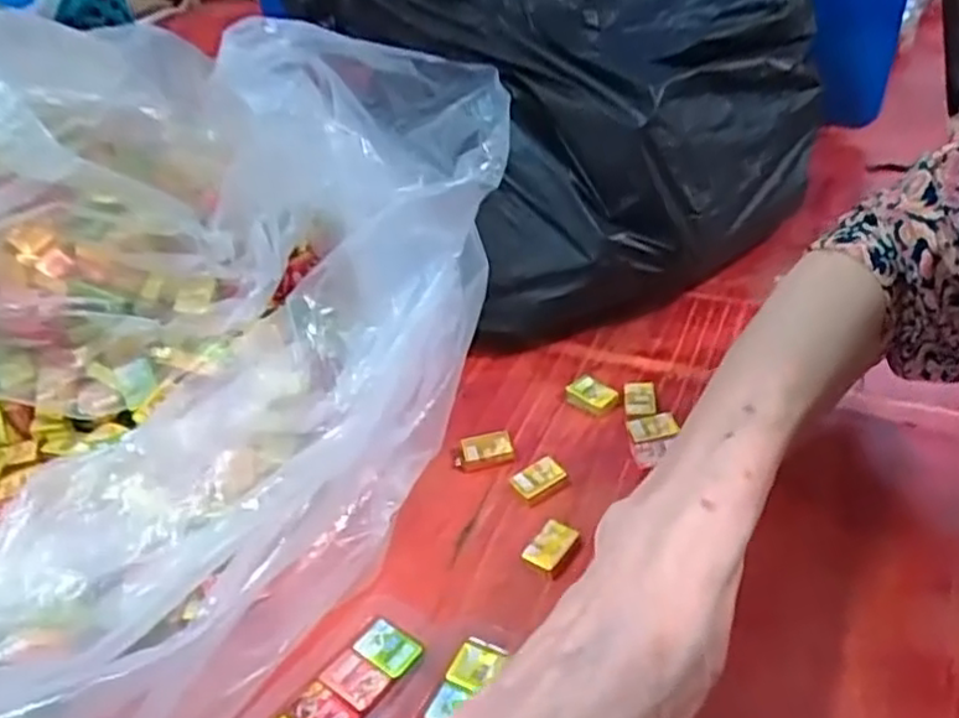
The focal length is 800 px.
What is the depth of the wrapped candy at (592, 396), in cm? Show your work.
Opposite edges: (569, 383), (614, 407)
Physical span ≈ 2.8 cm
Apparent span = √((614 − 569)² + (407 − 383)²) = 51 px
Distance = focal length × physical span ÷ apparent span = 800 × 2.8 ÷ 51 = 43.9 cm
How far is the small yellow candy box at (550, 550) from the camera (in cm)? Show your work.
Opposite edges: (570, 525), (534, 568)
Physical span ≈ 2.6 cm
Apparent span = √((570 − 534)² + (568 − 525)²) = 56 px
Distance = focal length × physical span ÷ apparent span = 800 × 2.6 ÷ 56 = 37.1 cm
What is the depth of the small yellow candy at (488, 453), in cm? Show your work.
Opposite edges: (453, 458), (513, 443)
Physical span ≈ 3.1 cm
Apparent span = √((513 − 453)² + (458 − 443)²) = 62 px
Distance = focal length × physical span ÷ apparent span = 800 × 3.1 ÷ 62 = 40.0 cm
